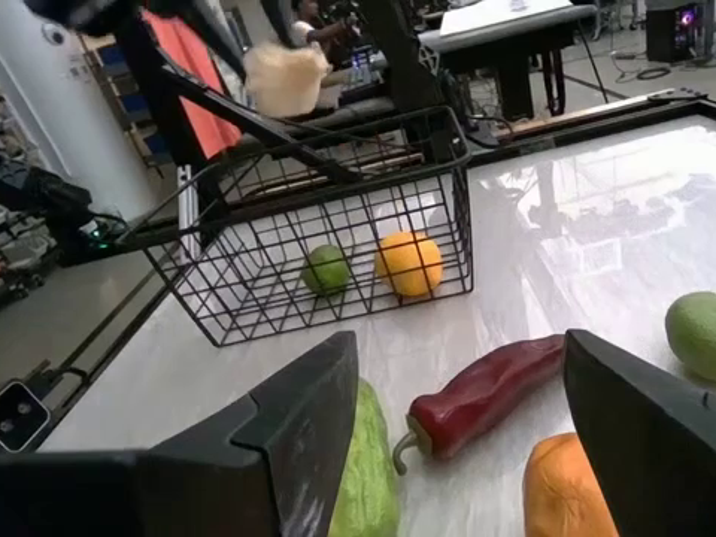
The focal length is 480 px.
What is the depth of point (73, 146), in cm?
349.6
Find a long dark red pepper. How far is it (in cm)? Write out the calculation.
Pixel: (455, 415)
Edges: (461, 373), (493, 425)
Span in the image = √((493 − 461)² + (425 − 373)²) = 61 px
True span ≈ 3.3 cm
Distance = focal length × true span / span in the image = 480 × 3.3 / 61 = 26.0 cm
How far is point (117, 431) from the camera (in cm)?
36.5
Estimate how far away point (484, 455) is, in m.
0.267
